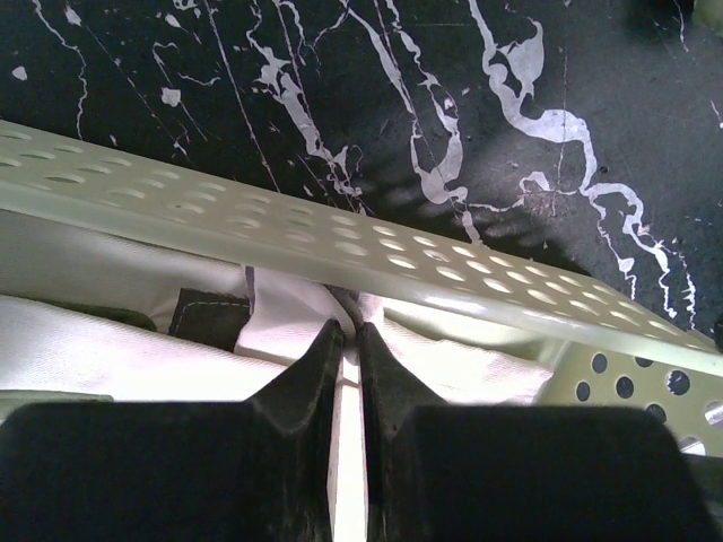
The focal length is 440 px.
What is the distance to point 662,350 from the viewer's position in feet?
0.344

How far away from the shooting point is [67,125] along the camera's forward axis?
153 millimetres

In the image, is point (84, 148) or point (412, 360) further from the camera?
point (412, 360)

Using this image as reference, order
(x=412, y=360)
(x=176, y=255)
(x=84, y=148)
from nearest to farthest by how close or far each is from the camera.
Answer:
(x=84, y=148)
(x=176, y=255)
(x=412, y=360)

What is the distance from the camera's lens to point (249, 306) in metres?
0.174

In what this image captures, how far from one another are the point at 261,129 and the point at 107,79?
0.053 m

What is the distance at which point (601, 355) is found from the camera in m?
0.181

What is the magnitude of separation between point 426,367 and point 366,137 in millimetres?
99

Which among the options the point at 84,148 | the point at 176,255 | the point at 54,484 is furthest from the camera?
the point at 176,255

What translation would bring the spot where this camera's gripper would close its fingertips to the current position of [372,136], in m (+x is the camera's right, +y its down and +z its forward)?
(0.008, -0.069, 0.012)

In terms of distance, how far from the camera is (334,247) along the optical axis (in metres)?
0.108

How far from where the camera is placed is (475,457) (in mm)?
31

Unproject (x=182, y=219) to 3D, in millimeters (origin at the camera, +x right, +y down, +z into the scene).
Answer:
(-36, -12, 93)

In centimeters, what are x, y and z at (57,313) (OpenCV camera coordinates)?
(-10.2, 1.3, 15.1)

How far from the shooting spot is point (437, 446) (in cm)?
3.2

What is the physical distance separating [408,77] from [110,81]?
0.102m

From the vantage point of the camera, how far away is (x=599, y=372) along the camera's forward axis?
180mm

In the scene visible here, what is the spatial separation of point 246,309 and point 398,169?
0.262 feet

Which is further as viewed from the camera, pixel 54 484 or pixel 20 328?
pixel 20 328

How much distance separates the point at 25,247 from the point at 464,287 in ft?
0.513

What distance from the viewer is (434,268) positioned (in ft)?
0.408

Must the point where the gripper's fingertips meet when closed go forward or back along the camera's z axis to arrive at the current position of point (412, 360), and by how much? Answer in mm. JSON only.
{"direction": "forward", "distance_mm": 40}

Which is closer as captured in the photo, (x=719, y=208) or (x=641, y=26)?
(x=641, y=26)

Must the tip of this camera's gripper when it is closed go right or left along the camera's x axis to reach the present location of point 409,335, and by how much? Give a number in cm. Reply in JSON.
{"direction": "right", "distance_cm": 2.4}

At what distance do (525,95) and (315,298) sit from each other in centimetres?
10.5

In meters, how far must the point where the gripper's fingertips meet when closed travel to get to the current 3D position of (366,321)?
0.010

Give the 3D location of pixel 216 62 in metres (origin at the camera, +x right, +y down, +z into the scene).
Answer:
(-0.046, -0.072, 0.149)
